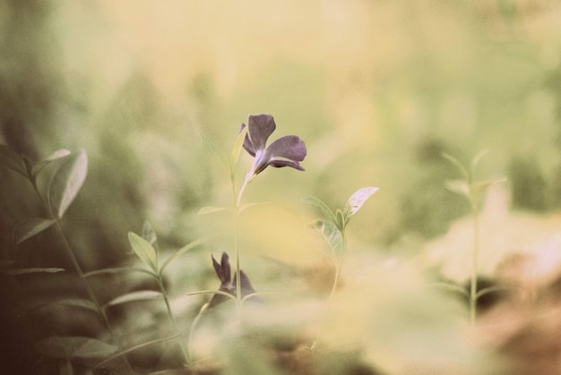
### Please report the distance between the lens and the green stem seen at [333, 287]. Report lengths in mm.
361 mm.

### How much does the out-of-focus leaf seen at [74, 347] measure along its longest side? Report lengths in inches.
1.3 in.

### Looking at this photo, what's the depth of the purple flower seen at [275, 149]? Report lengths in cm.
35.0 cm.

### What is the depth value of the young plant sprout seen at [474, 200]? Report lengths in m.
0.361 m.

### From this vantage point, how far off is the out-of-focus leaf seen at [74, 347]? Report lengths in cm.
36.2 cm.

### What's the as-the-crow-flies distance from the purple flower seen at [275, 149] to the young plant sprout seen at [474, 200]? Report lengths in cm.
8.4 cm.

